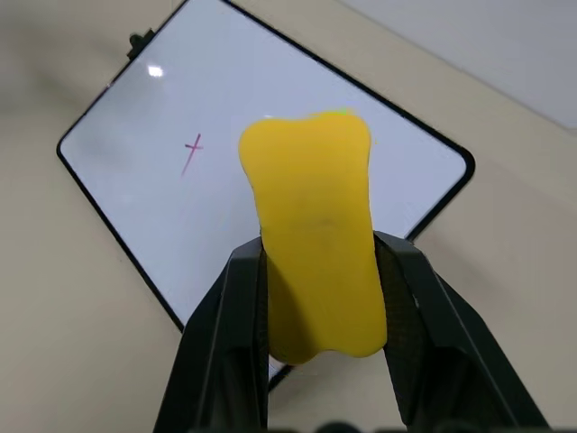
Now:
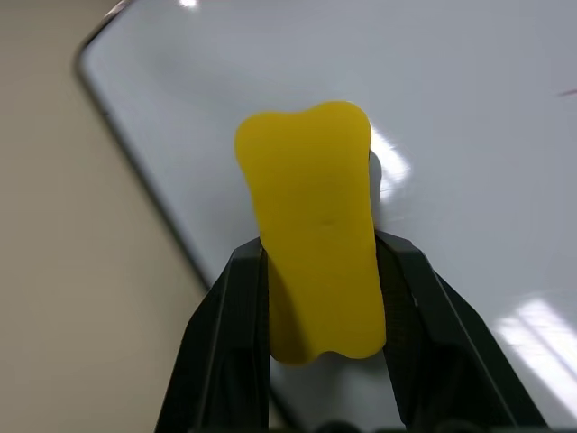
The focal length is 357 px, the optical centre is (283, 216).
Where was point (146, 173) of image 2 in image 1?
[94, 194]
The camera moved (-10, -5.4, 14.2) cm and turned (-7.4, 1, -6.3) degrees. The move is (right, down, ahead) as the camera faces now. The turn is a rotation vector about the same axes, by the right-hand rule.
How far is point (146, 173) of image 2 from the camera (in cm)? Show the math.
Match in image 1: (94, 194)
Lens distortion: small
With the camera's turn undone = (94, 194) rotated by (7.4, -1, 6.3) degrees = (88, 125)
Parallax in x = 88 - 146 = -58 px
Pixels from centre = 88 - 283 = -195 px
Depth = (focal length · move right - pixels from centre · move ahead) / parallax = (357 · (-10) - (-195) · 14.2) / (-58) = (-3570 - (-2769)) / (-58) = -801 / (-58) = 13.8 cm
